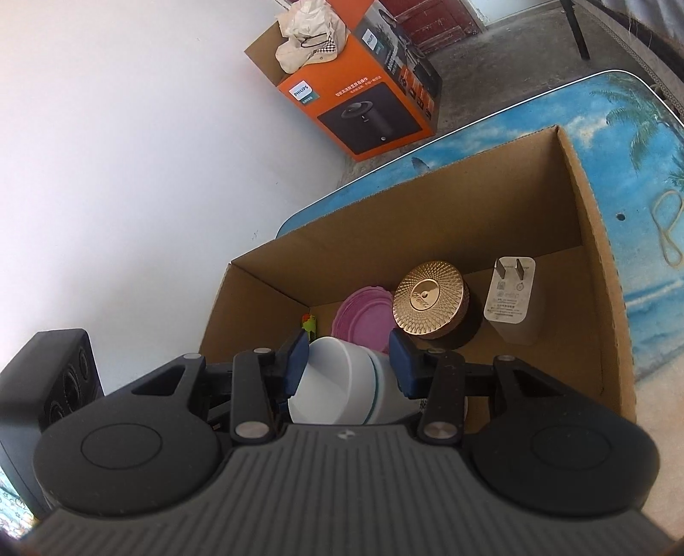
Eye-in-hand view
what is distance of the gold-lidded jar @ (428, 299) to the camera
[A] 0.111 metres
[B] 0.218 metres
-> B
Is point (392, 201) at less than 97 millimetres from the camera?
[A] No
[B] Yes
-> A
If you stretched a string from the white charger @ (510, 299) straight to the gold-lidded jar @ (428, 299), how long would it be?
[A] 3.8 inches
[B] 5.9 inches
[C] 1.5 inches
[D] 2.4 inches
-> D
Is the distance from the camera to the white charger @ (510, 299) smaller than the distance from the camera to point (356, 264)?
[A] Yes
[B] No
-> A
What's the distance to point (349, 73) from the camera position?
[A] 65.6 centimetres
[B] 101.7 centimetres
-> B
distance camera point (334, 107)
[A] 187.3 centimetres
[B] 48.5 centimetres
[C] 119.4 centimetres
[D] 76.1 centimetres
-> C
